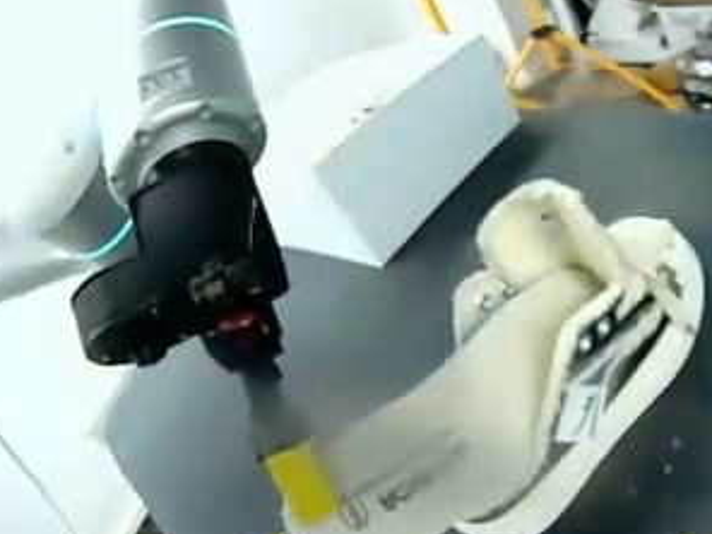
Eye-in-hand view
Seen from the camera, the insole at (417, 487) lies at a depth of 21.4 centimeters.
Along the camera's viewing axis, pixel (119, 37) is 27.3 centimeters out.
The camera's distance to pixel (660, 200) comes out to 40.2 centimeters.
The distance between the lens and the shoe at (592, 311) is 24.4 centimeters.
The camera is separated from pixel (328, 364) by 48.9 centimeters.
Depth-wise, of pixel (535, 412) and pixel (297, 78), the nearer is pixel (535, 412).
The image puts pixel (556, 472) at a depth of 25.1 centimeters.
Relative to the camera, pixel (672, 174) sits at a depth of 41.9 centimeters.
